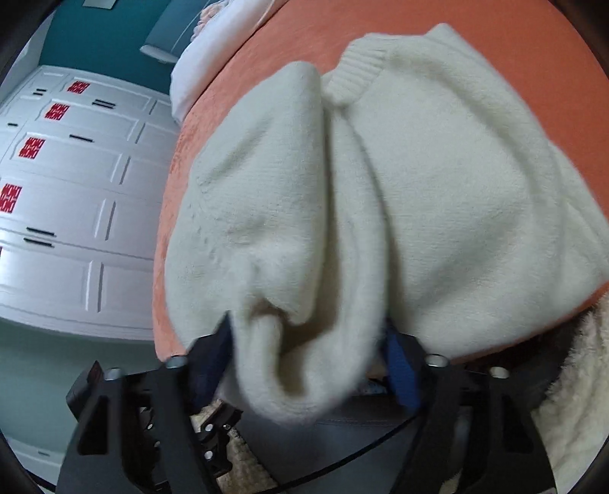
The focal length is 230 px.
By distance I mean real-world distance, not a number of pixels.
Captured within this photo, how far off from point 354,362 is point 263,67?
0.517 m

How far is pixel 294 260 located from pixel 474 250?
3.43 inches

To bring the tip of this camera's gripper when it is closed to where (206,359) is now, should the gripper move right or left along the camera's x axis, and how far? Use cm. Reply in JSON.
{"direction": "left", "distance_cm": 3.8}

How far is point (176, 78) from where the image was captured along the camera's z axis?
2.502 ft

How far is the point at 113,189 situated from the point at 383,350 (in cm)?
158.8

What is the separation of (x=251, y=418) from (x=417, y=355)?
0.921ft

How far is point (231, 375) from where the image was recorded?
93mm

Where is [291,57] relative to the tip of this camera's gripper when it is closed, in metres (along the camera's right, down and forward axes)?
(-0.025, -0.363, 0.158)

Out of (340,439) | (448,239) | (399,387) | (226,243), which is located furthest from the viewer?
(340,439)

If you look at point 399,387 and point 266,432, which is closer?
point 399,387

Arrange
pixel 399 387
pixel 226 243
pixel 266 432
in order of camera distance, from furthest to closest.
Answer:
pixel 266 432, pixel 226 243, pixel 399 387

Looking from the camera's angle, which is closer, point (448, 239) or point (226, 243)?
point (448, 239)

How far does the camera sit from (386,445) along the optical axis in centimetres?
13.5

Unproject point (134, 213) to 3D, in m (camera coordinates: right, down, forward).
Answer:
(-1.029, -0.256, 1.134)

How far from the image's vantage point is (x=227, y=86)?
0.516 metres

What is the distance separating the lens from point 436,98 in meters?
0.111

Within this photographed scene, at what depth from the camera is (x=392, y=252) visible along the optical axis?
0.118 m

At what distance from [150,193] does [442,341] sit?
1.647 meters

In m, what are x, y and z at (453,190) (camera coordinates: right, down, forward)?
(0.075, -0.033, 0.100)

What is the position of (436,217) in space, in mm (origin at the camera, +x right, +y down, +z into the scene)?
(66, -19, 105)

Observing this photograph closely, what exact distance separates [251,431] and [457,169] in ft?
1.171

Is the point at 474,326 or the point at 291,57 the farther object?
the point at 291,57

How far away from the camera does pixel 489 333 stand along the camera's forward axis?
0.084 m

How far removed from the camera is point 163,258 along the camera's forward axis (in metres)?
0.544

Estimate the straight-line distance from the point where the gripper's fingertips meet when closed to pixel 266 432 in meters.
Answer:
0.218

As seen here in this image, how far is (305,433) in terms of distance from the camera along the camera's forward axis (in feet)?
0.649

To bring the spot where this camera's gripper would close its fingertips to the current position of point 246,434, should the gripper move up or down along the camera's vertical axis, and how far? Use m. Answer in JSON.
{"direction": "down", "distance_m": 0.215}
